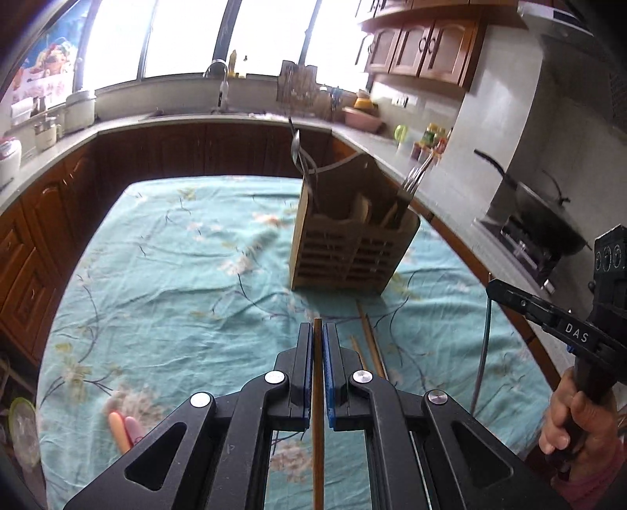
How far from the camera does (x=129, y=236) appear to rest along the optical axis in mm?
318

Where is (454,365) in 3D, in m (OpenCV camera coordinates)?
(0.194, 0.137, 0.283)

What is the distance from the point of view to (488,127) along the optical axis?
650 mm

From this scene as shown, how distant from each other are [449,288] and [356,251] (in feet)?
0.80

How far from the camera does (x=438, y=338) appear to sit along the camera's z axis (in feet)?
1.04

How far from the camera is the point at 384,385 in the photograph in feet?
0.24

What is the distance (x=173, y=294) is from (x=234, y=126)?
1155 millimetres

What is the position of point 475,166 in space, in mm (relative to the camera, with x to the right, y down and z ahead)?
(633, -411, 750)

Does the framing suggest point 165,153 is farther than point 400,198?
Yes

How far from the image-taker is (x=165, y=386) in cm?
18.7

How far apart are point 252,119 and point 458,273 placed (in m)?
1.20

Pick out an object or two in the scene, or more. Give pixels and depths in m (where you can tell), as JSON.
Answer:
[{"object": "turquoise floral tablecloth", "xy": [176, 274], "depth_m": 0.292}, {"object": "wooden slatted utensil holder", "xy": [348, 243], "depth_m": 0.289}, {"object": "wooden chopstick", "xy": [317, 392]}]

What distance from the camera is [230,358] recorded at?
0.765 feet

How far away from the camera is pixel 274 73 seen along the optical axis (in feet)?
4.57

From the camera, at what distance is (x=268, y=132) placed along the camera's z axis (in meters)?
1.15

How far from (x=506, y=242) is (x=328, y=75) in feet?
6.10

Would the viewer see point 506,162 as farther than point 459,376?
Yes
